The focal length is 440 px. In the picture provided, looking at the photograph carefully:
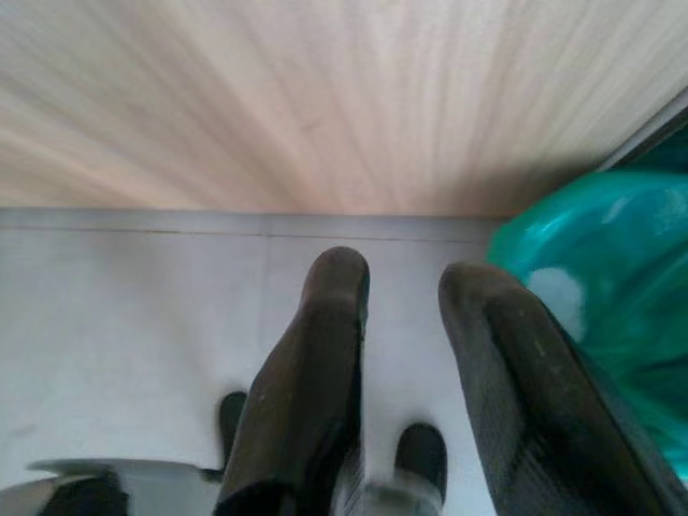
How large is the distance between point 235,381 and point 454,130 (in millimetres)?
499

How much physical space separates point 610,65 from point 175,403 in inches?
27.02

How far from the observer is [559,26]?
229 mm

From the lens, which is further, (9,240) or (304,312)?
(9,240)

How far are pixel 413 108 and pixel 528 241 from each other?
0.171m

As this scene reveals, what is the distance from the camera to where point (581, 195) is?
38.8 centimetres

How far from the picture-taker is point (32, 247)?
799mm

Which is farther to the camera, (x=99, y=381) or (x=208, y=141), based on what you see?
(x=99, y=381)

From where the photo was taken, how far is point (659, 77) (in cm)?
27.2

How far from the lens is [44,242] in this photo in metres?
0.797

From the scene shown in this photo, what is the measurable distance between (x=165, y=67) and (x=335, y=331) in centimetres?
28.3

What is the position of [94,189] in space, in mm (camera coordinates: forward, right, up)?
(625, -363, 86)

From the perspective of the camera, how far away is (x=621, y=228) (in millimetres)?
419

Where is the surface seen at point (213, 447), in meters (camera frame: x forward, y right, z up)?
(0.653, -0.199, -0.303)

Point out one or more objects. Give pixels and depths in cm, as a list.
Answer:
- green bag [603, 269]: 47.3 cm

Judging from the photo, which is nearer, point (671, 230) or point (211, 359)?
point (671, 230)

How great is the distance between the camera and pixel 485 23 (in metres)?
0.230

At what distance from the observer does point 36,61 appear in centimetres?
28.9
